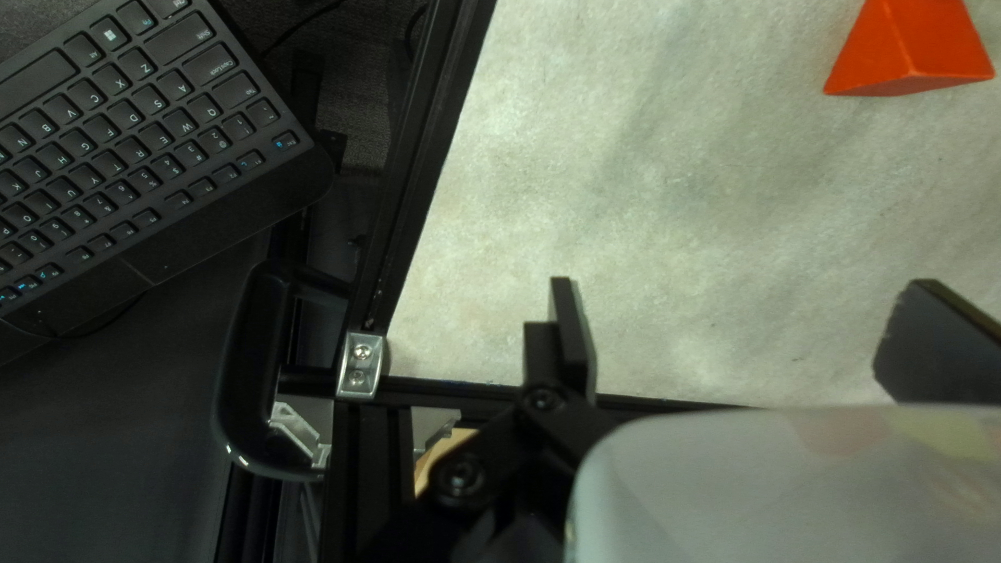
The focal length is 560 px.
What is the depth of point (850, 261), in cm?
32.0
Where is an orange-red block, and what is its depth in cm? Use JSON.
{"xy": [912, 51], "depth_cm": 20.3}
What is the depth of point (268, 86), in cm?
34.9
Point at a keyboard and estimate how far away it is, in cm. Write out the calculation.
Location: (151, 127)
Edge pixels: (47, 35), (172, 275)
Size in pixels = sqrt((172 - 47)^2 + (275 - 35)^2) = 271 px
Actual size ≈ 18.3 cm
Distance = focal length * actual size / size in pixels = 560 * 18.3 / 271 = 37.8 cm
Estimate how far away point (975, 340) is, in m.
0.121
